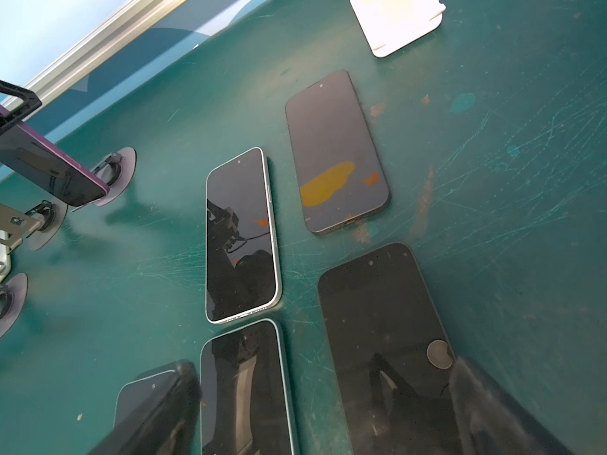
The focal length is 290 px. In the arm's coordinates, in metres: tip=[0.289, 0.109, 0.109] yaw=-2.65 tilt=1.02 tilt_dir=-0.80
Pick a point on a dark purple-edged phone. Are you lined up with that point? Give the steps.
Dark purple-edged phone: at (53, 171)
Spot straight below the gripper: (382, 375)
Gap right in the image ≈ -0.343 m
Gap up in the image ≈ 0.196 m
Image right, in the arm's axes = (cos(yaw), sin(yaw)) = (cos(-2.65), sin(-2.65)) = (-0.882, -0.472)
Image up, in the arm's axes = (-sin(yaw), cos(yaw)) = (0.472, -0.882)
Move = gap right × image right + gap up × image up = -0.343 × (-0.882, -0.472) + 0.196 × (0.472, -0.882) = (0.395, -0.011) m
Goal = tip + move = (0.289, 0.109) + (0.395, -0.011) = (0.684, 0.098) m
Length of the move = √(0.395² + (-0.011)²) = 0.395 m
Lined up (within 0.02 m)? 0.395 ≥ 0.02, so no
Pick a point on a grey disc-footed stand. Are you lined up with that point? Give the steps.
Grey disc-footed stand: at (126, 160)
Spot straight below the gripper: (382, 375)
Gap right in the image ≈ -0.336 m
Gap up in the image ≈ 0.254 m
Image right, in the arm's axes = (cos(yaw), sin(yaw)) = (cos(-2.65), sin(-2.65)) = (-0.882, -0.472)
Image up, in the arm's axes = (-sin(yaw), cos(yaw)) = (0.472, -0.882)
Move = gap right × image right + gap up × image up = -0.336 × (-0.882, -0.472) + 0.254 × (0.472, -0.882) = (0.416, -0.065) m
Goal = tip + move = (0.289, 0.109) + (0.416, -0.065) = (0.705, 0.044) m
Length of the move = √(0.416² + (-0.065)²) = 0.421 m
Lined up (within 0.02 m)? 0.421 ≥ 0.02, so no
